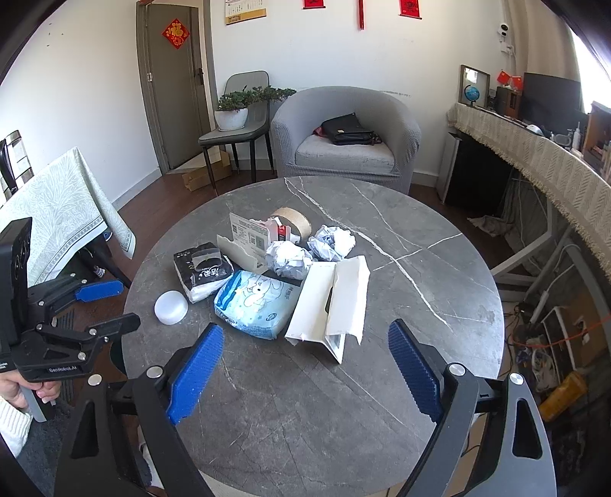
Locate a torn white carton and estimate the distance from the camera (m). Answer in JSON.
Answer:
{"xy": [328, 306], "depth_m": 0.181}

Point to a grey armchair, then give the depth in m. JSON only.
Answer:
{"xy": [346, 134], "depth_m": 1.107}

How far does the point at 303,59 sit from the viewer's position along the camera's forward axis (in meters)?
1.16

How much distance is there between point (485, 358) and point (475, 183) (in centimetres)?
149.3

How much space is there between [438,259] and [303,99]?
4.185 ft

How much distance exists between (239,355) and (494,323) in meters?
0.27

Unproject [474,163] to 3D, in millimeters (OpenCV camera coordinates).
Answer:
(1061, -593, 1097)

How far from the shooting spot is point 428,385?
6.6cm

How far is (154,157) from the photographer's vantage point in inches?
73.97

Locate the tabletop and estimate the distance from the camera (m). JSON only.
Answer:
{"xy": [439, 275], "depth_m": 0.249}

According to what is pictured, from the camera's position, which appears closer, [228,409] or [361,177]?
[228,409]

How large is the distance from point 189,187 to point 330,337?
1838mm

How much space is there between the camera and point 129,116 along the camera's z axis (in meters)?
1.40

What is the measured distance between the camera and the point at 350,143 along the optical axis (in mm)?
1120

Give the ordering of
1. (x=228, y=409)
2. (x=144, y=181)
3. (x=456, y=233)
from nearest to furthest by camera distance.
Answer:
1. (x=228, y=409)
2. (x=456, y=233)
3. (x=144, y=181)

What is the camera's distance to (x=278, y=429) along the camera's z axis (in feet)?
0.47

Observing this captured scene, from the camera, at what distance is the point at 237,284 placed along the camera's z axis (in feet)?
0.76

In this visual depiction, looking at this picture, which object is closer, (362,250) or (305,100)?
(362,250)

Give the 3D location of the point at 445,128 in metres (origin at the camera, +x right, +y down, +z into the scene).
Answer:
(0.979, -0.905, 1.240)

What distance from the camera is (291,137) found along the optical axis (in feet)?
3.26
